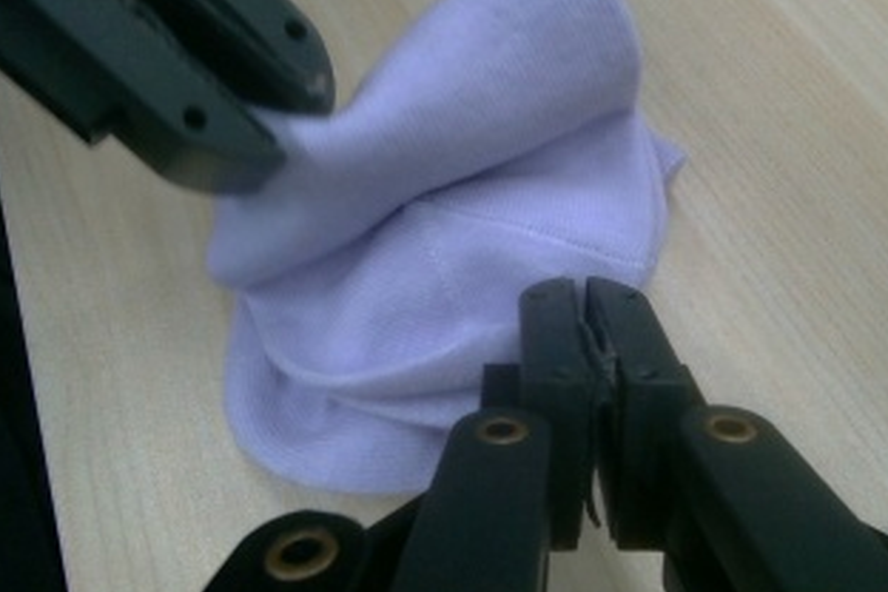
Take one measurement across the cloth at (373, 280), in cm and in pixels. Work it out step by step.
Physical size ≈ 9.3 cm
Edges: (225, 376), (639, 109)
Size in pixels = sqrt((639 - 225)^2 + (376 - 109)^2) = 493 px
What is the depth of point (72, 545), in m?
0.116
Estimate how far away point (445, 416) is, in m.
0.098
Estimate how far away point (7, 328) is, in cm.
24.6
